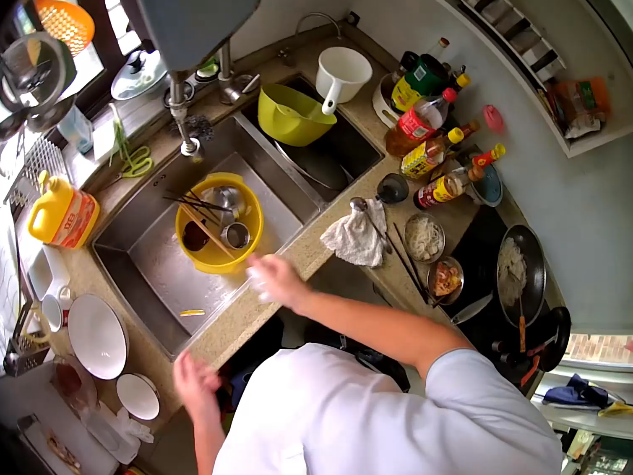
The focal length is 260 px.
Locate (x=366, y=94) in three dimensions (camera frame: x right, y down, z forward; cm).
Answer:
(14.7, -44.7, 70.6)

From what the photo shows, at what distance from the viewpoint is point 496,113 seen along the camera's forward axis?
55.4 centimetres

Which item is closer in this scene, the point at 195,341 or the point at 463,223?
the point at 195,341

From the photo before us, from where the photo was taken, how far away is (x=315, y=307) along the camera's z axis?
408 millimetres

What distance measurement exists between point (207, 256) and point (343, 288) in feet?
2.267

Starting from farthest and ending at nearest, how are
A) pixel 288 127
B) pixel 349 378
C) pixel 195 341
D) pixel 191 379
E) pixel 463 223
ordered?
pixel 463 223 > pixel 288 127 > pixel 195 341 > pixel 191 379 > pixel 349 378

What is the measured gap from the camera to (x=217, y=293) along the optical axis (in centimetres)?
76.6

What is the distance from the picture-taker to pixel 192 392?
0.351 meters

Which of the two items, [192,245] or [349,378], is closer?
[349,378]

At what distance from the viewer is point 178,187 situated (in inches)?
27.33

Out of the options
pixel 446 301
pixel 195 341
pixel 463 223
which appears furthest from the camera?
pixel 463 223

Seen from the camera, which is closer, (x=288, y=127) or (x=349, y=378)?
(x=349, y=378)

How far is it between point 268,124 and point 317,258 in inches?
14.41

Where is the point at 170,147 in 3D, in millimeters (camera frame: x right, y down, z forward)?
(-388, -230, 569)

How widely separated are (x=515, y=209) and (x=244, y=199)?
3.142 feet

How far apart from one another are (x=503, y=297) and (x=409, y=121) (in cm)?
61.1

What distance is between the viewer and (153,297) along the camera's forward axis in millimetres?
690

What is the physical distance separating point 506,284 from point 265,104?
88.5cm

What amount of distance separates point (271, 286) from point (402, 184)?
0.447 m

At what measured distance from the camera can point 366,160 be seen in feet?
2.981

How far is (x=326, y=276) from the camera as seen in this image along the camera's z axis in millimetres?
1211

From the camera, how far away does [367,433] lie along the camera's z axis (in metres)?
0.198

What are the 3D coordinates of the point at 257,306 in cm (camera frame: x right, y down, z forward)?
(-13.8, 15.8, 57.4)
